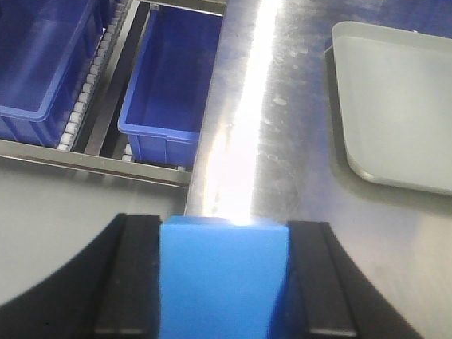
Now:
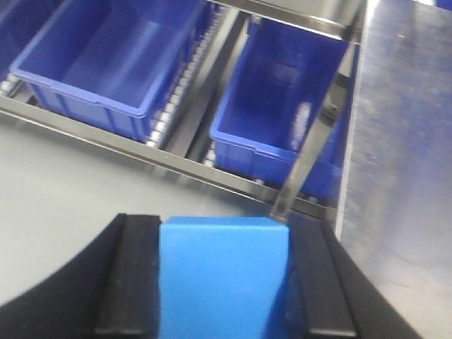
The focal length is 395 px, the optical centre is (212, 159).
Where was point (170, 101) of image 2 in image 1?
[79, 100]
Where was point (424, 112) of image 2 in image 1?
[283, 76]
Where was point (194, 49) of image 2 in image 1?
[97, 43]
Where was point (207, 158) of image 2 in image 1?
[125, 153]
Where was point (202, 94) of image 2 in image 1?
[112, 89]
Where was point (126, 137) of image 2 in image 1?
[34, 144]
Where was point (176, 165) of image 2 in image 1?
[93, 165]
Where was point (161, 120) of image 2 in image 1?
[71, 120]
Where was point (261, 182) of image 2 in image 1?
[182, 168]
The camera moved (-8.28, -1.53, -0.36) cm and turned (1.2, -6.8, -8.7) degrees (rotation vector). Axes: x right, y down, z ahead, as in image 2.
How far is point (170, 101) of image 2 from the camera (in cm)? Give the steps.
In image 1: (79, 100)
Lens distortion: small
Without the rotation = (79, 100) rotated by (-1.2, 6.8, 8.7) degrees = (139, 95)
Parallax in x = 139 - 170 = -31 px
Pixels from centre = 139 - 212 = -73 px
Depth = (focal length * move right - pixels from centre * move ahead) / parallax = (395 * (-8.28) - (-73) * (-0.36)) / (-31) = (-3270.6 - 26.28) / (-31) = -3296.88 / (-31) = 106.4 cm
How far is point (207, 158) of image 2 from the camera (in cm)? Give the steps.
In image 1: (125, 153)
Lens distortion: small
Without the rotation = (125, 153) rotated by (-1.2, 6.8, 8.7) degrees = (174, 152)
Parallax in x = 174 - 207 = -33 px
Pixels from centre = 174 - 212 = -38 px
Depth = (focal length * move right - pixels from centre * move ahead) / parallax = (395 * (-8.28) - (-38) * (-0.36)) / (-33) = (-3270.6 - 13.68) / (-33) = -3284.28 / (-33) = 99.5 cm
